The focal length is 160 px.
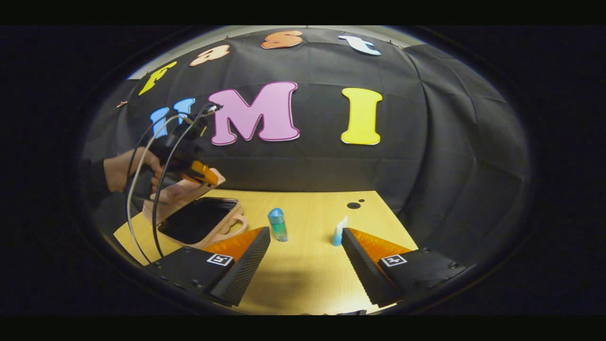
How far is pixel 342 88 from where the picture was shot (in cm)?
50.2

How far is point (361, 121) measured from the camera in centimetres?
55.2

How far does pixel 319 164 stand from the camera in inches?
24.76

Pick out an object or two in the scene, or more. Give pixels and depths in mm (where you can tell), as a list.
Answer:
- lid (182,192)
- pale blue tube (338,232)
- black cloth wall (307,160): 619 mm
- blue cap (276,214): 354 mm

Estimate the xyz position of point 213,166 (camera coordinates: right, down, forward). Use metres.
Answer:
(-0.425, -0.045, 0.622)

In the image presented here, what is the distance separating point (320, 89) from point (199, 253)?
63.4 cm

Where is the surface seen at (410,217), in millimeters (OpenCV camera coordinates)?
(619, 285, 682)

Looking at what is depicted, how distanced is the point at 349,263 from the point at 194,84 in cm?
99.2

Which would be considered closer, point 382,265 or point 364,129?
point 382,265

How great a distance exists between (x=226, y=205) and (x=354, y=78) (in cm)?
78.5

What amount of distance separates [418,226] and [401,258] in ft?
2.80

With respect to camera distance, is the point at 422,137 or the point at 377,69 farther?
the point at 422,137

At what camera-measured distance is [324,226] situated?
47.1 cm

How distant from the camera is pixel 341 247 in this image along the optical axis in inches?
14.64

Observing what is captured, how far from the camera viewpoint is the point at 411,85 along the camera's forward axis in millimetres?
478

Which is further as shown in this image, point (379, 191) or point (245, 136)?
point (379, 191)

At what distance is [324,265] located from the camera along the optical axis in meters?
0.31

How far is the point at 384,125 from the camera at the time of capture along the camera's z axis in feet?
1.83
